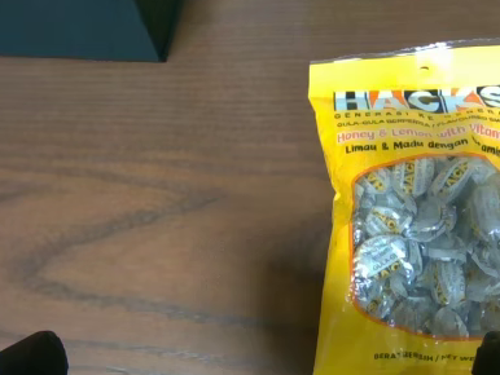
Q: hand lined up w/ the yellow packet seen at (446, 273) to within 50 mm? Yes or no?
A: No.
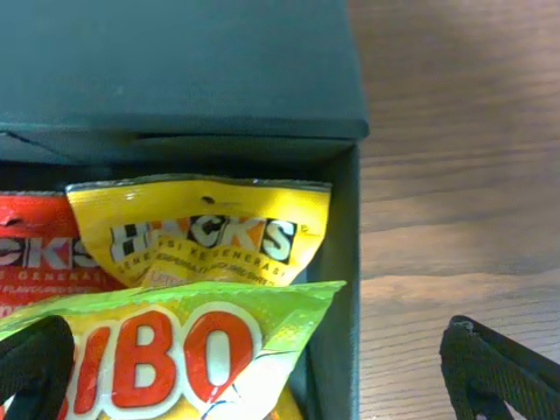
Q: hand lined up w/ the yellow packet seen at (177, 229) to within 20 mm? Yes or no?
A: No.
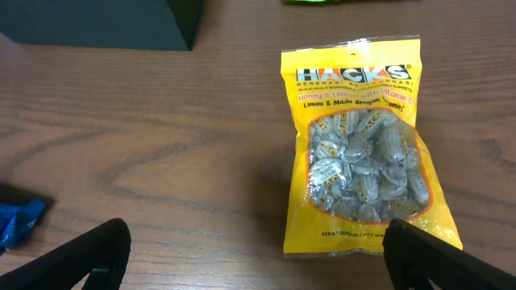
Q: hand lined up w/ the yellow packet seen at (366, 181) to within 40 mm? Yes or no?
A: No.
